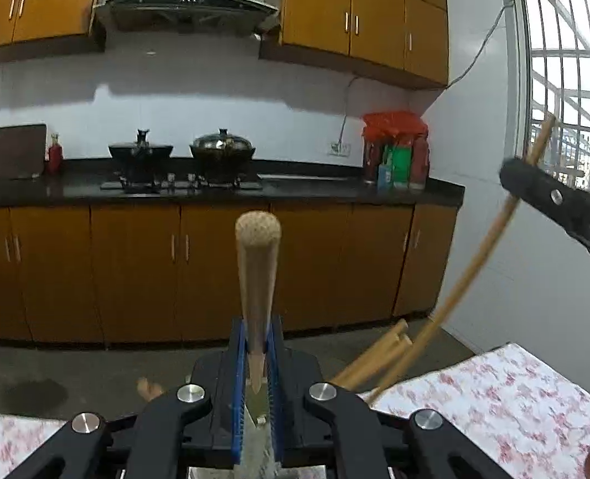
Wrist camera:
Input: Tell me if the spot at (439, 269) is beyond 0.9 m from the camera.
Output: yep
Input: What depth would a depth sensor at the camera report for the spot at (336, 305)? Roughly is fine. Reply in plain English.
Output: About 1.7 m from the camera.
Input: Can you tell how far the spot at (423, 121) is from the camera? Roughly is fine. Reply in plain English.
Output: The spot at (423, 121) sits about 2.1 m away.
Input: Verify: the spot at (72, 161) has smaller depth from the camera than the spot at (423, 113).
Output: yep
Input: How far off is the spot at (50, 17) from the spot at (423, 113)? Roughly is fine. Reply in plain English.
Output: It's about 2.2 m.
Input: Work out how far the spot at (50, 17) is from the camera's viewpoint. Roughly is fine. Reply in plain English.
Output: It's roughly 1.0 m from the lens.
Input: Find the distance between the spot at (26, 255) and the camera. Roughly is fine. Reply in plain English.
Output: 1.1 m, roughly.
